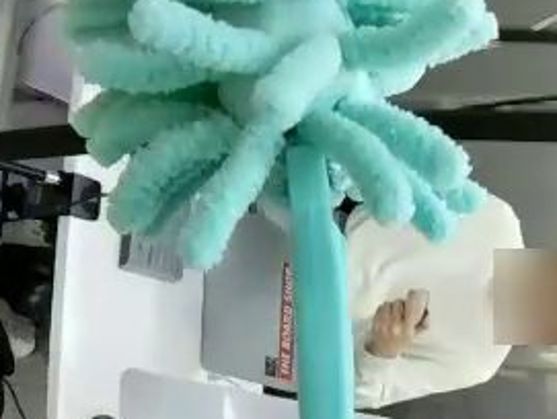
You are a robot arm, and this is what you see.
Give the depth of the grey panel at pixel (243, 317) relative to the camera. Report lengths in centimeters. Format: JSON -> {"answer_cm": 105.0}
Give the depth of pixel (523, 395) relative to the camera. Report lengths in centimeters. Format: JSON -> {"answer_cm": 240.4}
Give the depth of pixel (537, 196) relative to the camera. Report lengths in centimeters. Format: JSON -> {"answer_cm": 249.6}
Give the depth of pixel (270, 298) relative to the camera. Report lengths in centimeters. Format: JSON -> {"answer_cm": 104.4}
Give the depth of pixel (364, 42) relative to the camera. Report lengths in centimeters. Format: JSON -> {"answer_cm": 13.4}
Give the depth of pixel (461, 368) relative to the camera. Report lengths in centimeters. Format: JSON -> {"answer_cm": 163.9}
